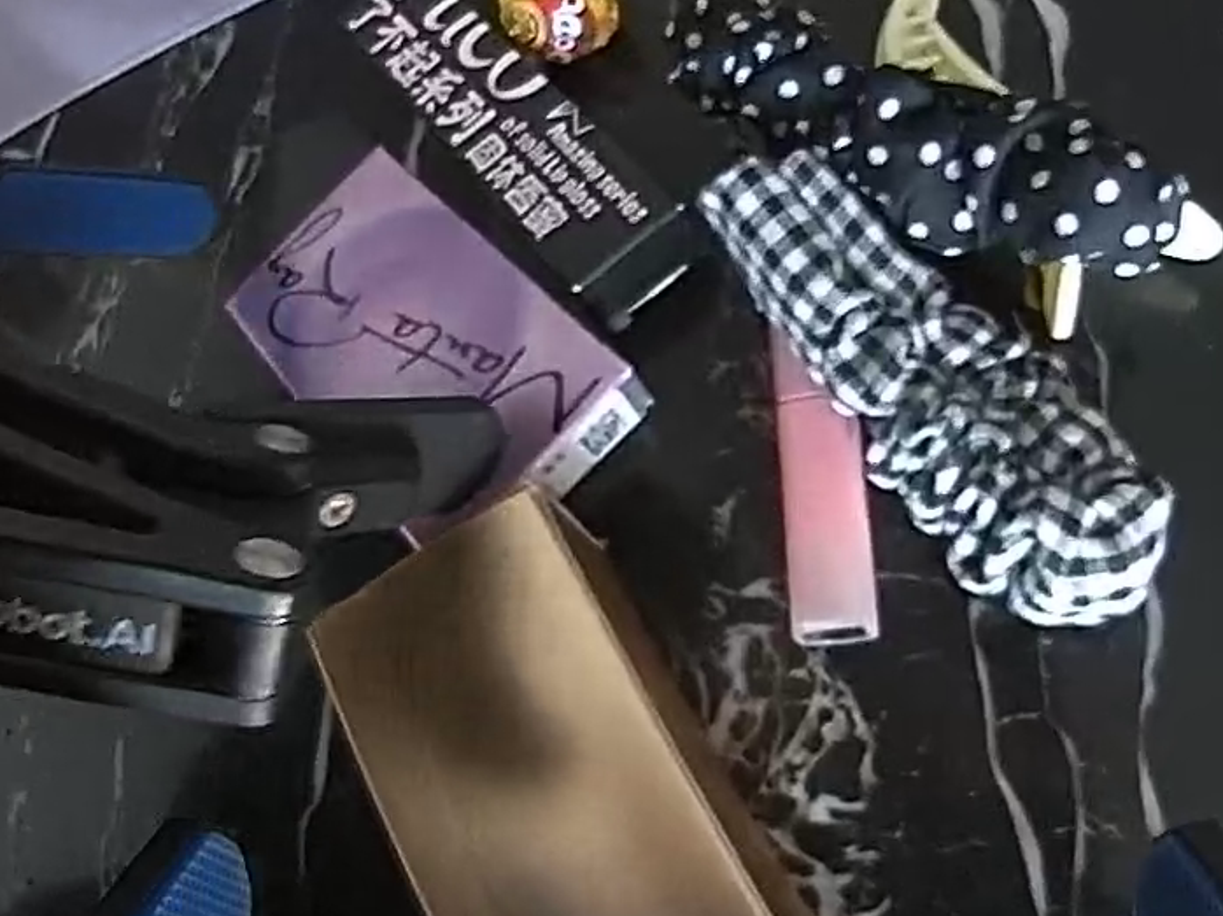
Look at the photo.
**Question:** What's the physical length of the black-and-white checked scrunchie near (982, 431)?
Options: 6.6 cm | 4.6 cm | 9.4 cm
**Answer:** 9.4 cm

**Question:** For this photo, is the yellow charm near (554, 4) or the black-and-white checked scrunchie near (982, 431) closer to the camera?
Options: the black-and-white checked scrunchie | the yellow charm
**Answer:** the black-and-white checked scrunchie

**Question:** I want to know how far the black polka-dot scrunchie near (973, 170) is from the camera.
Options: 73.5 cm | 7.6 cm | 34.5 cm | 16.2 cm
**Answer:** 16.2 cm

